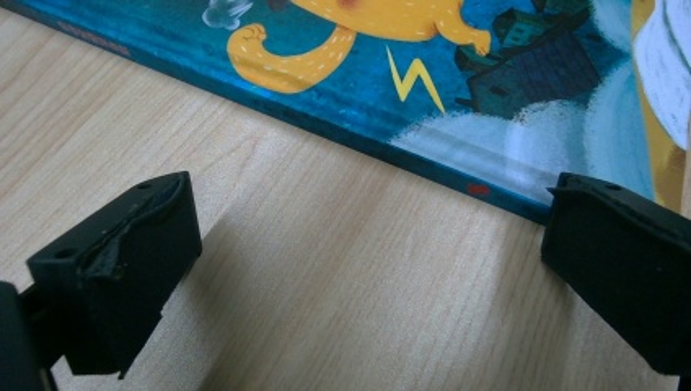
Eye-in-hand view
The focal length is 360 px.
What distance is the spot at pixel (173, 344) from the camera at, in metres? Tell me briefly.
From where the picture was taken, the spot at pixel (173, 344) is about 0.089m away.
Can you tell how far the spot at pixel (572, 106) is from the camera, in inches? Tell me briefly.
Along the camera's viewing axis, the spot at pixel (572, 106) is 4.0in out.
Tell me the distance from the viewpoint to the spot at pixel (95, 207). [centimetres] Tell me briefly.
In camera coordinates, the spot at pixel (95, 207) has a depth of 10.3cm.
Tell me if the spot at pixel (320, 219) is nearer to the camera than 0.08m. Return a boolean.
false
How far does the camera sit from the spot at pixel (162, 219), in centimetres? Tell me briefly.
The camera is separated from the spot at pixel (162, 219) by 7.0cm.
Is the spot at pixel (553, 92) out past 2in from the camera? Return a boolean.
true
